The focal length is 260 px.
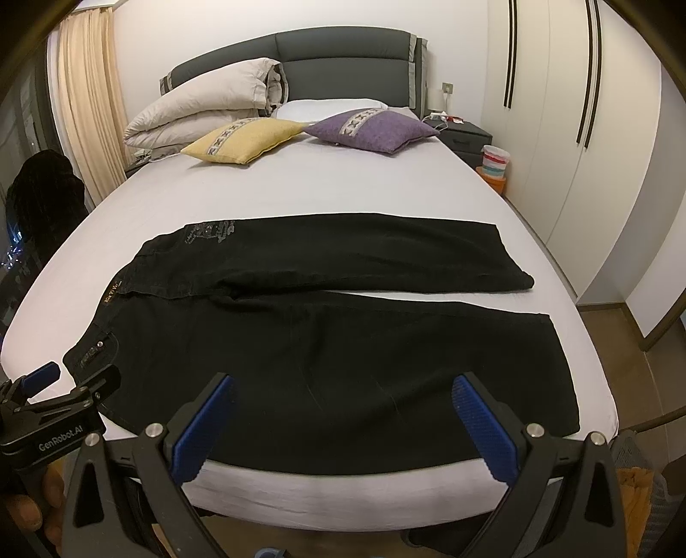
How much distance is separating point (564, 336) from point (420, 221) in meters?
0.323

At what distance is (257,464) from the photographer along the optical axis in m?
0.213

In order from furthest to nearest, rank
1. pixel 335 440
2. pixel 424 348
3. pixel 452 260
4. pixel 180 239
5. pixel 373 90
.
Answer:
pixel 373 90 > pixel 180 239 > pixel 452 260 > pixel 424 348 > pixel 335 440

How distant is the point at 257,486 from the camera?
19.8 centimetres

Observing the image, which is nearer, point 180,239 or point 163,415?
point 163,415

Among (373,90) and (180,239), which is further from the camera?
(373,90)

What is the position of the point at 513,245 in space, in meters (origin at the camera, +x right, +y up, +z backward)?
(0.327, 0.095, -0.417)

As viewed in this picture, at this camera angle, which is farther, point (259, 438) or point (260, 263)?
point (260, 263)

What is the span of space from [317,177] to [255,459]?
2.109ft

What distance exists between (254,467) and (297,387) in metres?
0.101

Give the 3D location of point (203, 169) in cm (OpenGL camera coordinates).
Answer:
(-54.0, 48.8, -83.2)

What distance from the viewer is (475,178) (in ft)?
2.129

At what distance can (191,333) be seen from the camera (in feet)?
1.070

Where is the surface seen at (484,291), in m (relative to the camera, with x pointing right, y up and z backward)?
(0.209, 0.006, -0.345)

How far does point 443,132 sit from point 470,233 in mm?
1472

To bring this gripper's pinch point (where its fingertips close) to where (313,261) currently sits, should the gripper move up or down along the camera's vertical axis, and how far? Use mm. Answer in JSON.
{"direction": "up", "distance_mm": 88}

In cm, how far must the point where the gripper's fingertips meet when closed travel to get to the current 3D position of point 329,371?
16.2

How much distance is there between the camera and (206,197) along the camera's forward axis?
632 millimetres

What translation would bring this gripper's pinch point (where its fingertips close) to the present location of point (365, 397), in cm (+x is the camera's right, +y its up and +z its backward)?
(2.3, -7.0, -12.9)

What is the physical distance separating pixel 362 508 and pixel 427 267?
0.323 meters

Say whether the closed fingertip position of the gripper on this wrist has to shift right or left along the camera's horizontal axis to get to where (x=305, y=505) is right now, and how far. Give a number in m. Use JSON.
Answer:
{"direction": "left", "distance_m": 0.037}

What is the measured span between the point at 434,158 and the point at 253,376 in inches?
33.26

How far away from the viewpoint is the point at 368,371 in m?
0.279

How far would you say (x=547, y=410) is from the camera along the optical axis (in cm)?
21.5

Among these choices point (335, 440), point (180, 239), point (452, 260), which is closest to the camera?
point (335, 440)

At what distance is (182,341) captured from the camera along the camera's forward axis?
318mm

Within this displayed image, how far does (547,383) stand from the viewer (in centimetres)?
23.8
